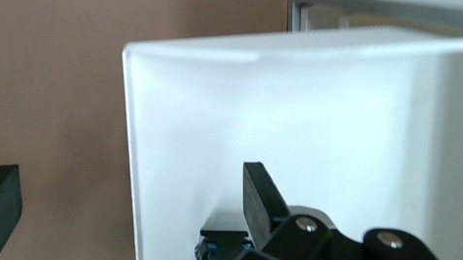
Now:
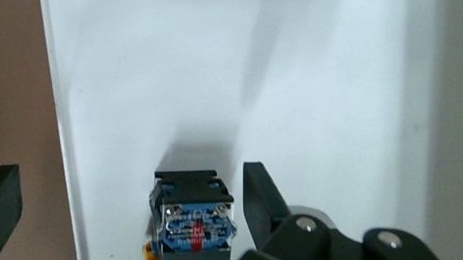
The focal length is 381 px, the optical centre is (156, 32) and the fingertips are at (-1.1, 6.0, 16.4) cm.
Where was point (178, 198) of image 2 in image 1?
[220, 258]
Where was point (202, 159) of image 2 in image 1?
[238, 222]
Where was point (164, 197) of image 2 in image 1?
[209, 255]
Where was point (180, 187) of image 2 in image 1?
[221, 247]
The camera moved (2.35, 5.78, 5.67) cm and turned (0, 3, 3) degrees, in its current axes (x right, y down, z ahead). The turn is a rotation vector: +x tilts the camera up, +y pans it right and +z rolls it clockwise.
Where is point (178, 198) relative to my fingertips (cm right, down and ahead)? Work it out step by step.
In image 1: (220, 258)
Lens distortion: small
With the camera's turn undone = (220, 258) rotated by (0, -3, -3) degrees = (211, 253)
Parallax in y = 253 - 198 = 55 px
Pixels from centre = 253 - 32 = 221 px
Depth = (focal length * move down - pixels from centre * move ahead) / parallax = (381 * 5.78 - 221 * 5.67) / 55 = (2202.18 - 1253.07) / 55 = 949.11 / 55 = 17.3 cm
Right of the camera = (x - centre x) * depth / focal length = (178 - 156) * 17.3 / 381 = 1.0 cm
Down from the camera = (y - centre y) * depth / focal length = (198 - 32) * 17.3 / 381 = 7.5 cm
From the fingertips = (right, down, depth) - fingertips = (1.0, 7.5, 17.3) - (-1.1, 6.0, 16.4) = (2.1, 1.5, 0.9) cm
If I closed now, would that point be between the fingertips? maybe
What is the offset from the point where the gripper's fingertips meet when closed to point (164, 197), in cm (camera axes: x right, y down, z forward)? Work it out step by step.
In image 1: (209, 255)
Lens distortion: small
With the camera's turn undone = (209, 255) rotated by (0, -3, -3) degrees = (200, 251)
Parallax in y = 251 - 197 = 54 px
Pixels from centre = 251 - 32 = 219 px
Depth = (focal length * move down - pixels from centre * move ahead) / parallax = (381 * 5.78 - 219 * 5.67) / 54 = (2202.18 - 1241.73) / 54 = 960.45 / 54 = 17.8 cm
Right of the camera = (x - centre x) * depth / focal length = (164 - 156) * 17.8 / 381 = 0.4 cm
Down from the camera = (y - centre y) * depth / focal length = (197 - 32) * 17.8 / 381 = 7.7 cm
From the fingertips = (right, down, depth) - fingertips = (0.4, 7.7, 17.8) - (-1.1, 6.0, 16.4) = (1.5, 1.7, 1.4) cm
If I closed now, would that point be between the fingertips? no
